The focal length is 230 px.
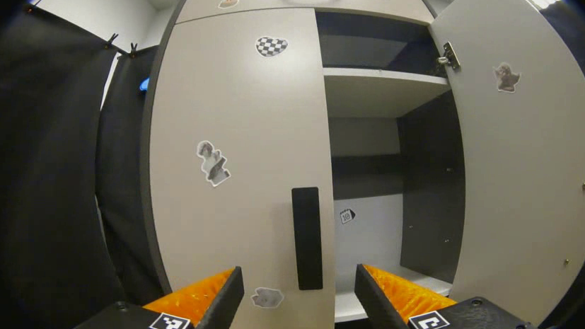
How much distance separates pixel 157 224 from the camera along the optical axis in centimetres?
10.8

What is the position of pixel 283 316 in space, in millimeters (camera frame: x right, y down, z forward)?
(-7, 102, 106)

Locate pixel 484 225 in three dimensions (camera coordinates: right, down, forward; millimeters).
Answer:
(121, 43, 101)

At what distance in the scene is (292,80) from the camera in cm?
11.8

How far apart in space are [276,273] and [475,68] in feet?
0.602

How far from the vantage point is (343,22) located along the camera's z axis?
143 mm

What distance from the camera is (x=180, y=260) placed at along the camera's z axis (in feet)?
0.351

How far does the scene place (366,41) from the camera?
0.559 feet

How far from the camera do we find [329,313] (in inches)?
4.18

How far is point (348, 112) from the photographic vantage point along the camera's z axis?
218mm

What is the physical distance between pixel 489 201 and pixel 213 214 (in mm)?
162

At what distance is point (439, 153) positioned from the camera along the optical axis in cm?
15.9

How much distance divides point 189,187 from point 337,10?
166 mm

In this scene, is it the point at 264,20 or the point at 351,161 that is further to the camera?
the point at 351,161

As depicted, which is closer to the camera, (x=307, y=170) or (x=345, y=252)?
(x=307, y=170)

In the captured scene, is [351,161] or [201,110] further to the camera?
[351,161]

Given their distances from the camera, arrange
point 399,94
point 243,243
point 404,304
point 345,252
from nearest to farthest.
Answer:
1. point 404,304
2. point 243,243
3. point 399,94
4. point 345,252

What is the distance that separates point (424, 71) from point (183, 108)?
18.4 centimetres

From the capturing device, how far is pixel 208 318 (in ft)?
0.236

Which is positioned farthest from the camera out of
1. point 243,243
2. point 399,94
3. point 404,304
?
point 399,94

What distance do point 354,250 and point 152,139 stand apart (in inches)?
9.29

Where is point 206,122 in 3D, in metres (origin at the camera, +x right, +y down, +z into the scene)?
(-0.047, -0.026, 0.115)

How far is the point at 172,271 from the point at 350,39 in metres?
0.240
